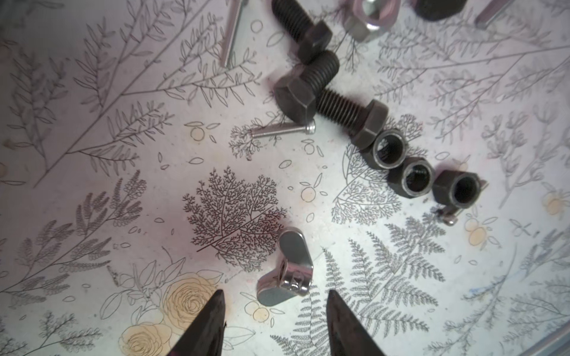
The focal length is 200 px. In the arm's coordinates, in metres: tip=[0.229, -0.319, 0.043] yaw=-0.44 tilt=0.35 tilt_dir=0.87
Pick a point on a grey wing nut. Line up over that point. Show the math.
Grey wing nut: at (285, 270)
Where the gripper would land: (274, 264)
Gap right in the picture ~ 0.005 m
Gap up in the picture ~ 0.000 m
Picture right, in the arm's axes = (cos(yaw), sin(yaw)) = (cos(-0.44), sin(-0.44)) = (0.905, -0.426)
Picture up, in the arm's axes = (-sin(yaw), cos(yaw)) = (0.426, 0.905)
Move = gap right * picture right + gap up * picture up = 0.005 * (0.905, -0.426) + 0.000 * (0.426, 0.905) = (0.005, -0.002) m
New position = tip + move = (0.229, -0.319) + (0.005, -0.002) = (0.234, -0.321) m
Length of the move = sqrt(0.005**2 + (-0.002)**2) = 0.005 m
Lined up before the move (within 0.02 m)? 0.005 < 0.02, so yes
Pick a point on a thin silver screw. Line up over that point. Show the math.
Thin silver screw: at (283, 129)
Where the gripper would land: (274, 264)
Gap right in the picture ~ 0.005 m
Gap up in the picture ~ 0.076 m
Picture right, in the arm's axes = (cos(yaw), sin(yaw)) = (cos(-0.44), sin(-0.44)) = (0.905, -0.426)
Picture up, in the arm's axes = (-sin(yaw), cos(yaw)) = (0.426, 0.905)
Move = gap right * picture right + gap up * picture up = 0.005 * (0.905, -0.426) + 0.076 * (0.426, 0.905) = (0.037, 0.067) m
New position = tip + move = (0.229, -0.319) + (0.037, 0.067) = (0.266, -0.252) m
Length of the move = sqrt(0.037**2 + 0.067**2) = 0.077 m
Lined up before the move (within 0.02 m)? 0.077 >= 0.02, so no
